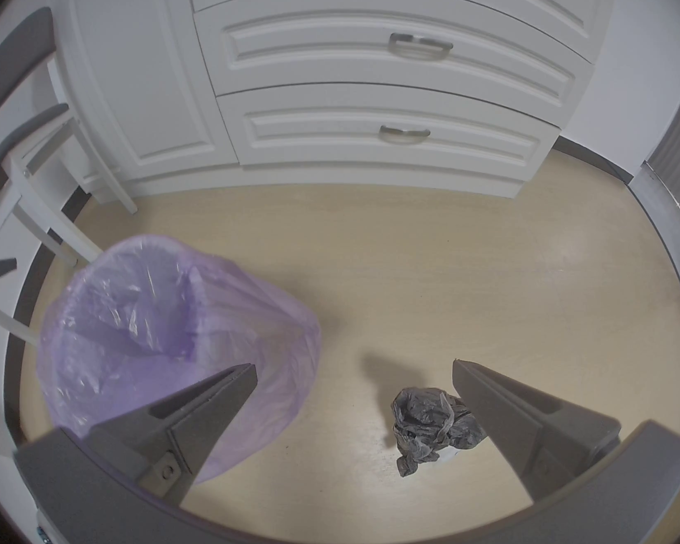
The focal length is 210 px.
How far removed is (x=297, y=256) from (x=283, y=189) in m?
0.227

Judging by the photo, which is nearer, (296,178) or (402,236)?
(402,236)

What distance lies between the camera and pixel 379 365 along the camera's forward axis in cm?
33.5

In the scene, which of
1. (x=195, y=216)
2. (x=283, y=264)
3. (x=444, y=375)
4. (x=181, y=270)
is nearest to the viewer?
(x=181, y=270)

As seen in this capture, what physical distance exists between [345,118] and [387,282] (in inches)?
13.60

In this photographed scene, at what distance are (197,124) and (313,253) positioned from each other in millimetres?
412

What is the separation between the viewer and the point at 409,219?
1.587ft

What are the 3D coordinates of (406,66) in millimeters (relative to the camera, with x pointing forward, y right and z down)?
(270, 115, -362)

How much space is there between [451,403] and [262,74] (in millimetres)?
584

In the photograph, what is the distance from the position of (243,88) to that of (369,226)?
1.312 feet

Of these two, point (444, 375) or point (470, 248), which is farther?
point (470, 248)

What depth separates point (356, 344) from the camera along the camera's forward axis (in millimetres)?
353

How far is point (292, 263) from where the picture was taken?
434mm

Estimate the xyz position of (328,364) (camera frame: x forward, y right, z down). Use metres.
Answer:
(0.340, -0.019, 0.152)

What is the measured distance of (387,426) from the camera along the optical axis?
287 millimetres

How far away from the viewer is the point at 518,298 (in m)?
0.376

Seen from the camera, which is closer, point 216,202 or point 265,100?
point 265,100

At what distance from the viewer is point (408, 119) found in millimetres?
364

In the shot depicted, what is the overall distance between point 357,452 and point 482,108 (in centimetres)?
66.4

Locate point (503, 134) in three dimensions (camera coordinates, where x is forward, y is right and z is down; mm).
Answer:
(348, 370, -308)

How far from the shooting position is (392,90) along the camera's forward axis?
0.315 meters

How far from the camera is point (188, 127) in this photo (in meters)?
0.376

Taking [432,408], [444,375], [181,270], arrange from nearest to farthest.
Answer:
[181,270] → [432,408] → [444,375]
